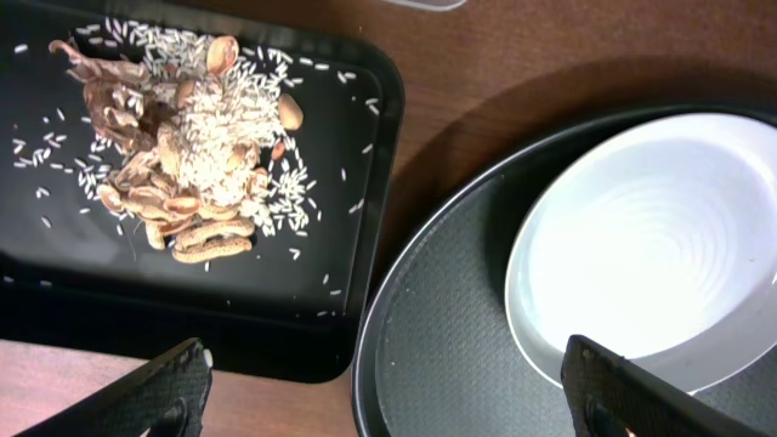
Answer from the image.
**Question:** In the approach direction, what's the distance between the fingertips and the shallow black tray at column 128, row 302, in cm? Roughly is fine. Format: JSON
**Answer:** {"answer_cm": 13}

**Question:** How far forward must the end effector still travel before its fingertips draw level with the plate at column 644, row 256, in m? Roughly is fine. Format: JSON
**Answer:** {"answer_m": 0.14}

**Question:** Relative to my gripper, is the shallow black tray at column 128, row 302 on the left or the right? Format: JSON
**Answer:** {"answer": "left"}

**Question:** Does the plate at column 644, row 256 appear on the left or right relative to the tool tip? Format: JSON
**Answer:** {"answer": "right"}

